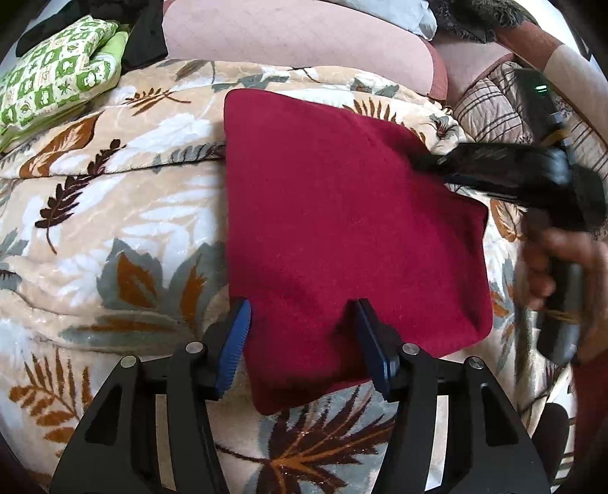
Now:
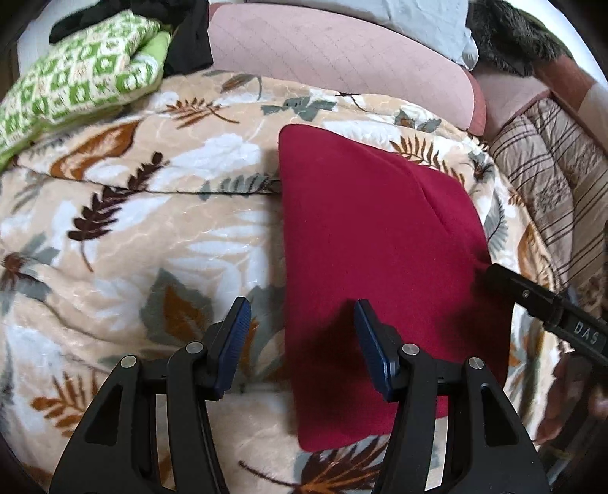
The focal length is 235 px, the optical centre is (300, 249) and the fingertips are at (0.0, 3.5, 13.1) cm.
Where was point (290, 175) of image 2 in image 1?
[235, 136]
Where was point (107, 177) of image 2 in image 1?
[70, 167]
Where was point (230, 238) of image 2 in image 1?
[180, 203]
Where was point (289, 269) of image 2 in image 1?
[235, 225]
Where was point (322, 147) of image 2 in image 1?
[269, 108]
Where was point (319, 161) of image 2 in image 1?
[265, 121]
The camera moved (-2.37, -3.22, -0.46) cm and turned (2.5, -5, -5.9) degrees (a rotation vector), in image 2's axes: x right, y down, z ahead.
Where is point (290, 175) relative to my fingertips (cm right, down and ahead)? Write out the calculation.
In image 1: (235, 136)
Lens distortion: too large to triangulate
Depth by eye: about 17.9 cm
Right of the camera: about -0.9 cm
Down from the camera: about -5.8 cm
From the fingertips = (right, down, depth) - fingertips = (-0.9, -5.8, 17.9) - (0.0, 3.5, 13.1) = (-0.9, -9.3, 4.8) cm
If I closed now, would that point be between the fingertips? no
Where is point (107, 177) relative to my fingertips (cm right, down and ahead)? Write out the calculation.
In image 1: (70, 167)
Lens distortion: too large to triangulate
Depth by eye: about 18.8 cm
Right of the camera: about -21.8 cm
Down from the camera: about -8.1 cm
From the fingertips = (right, down, depth) - fingertips = (-21.8, -8.1, 18.8) - (0.0, 3.5, 13.1) = (-21.8, -11.6, 5.7) cm
If I closed now, would that point be between the fingertips? no
